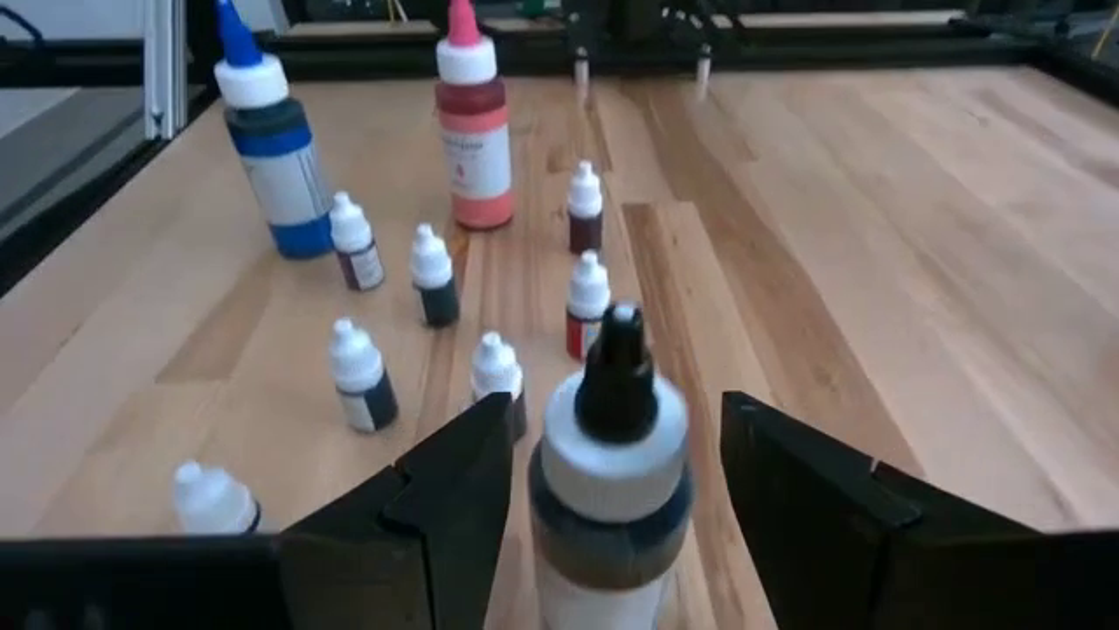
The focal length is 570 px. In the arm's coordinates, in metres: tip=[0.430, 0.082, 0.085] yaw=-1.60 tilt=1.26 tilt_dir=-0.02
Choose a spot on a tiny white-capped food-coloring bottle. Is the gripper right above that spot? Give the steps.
Tiny white-capped food-coloring bottle: pixel (362, 384)
Spot straight below the gripper: (623, 412)
Offset right in the picture ≈ -0.086 m
Offset up in the picture ≈ 0.068 m
Picture right, in the arm's axes = (cos(yaw), sin(yaw)) = (cos(-1.60), sin(-1.60)) = (-0.029, -1.000)
Picture up, in the arm's axes = (-sin(yaw), cos(yaw)) = (1.000, -0.029)
Move = offset right · picture right + offset up · picture up = -0.086 · (-0.029, -1.000) + 0.068 · (1.000, -0.029) = (0.070, 0.084) m
Goal = tip + move = (0.430, 0.082) + (0.070, 0.084) = (0.500, 0.166) m
Length of the move = √(0.070² + 0.084²) = 0.109 m
Lined up (within 0.02 m)? 0.109 ≥ 0.02, so no
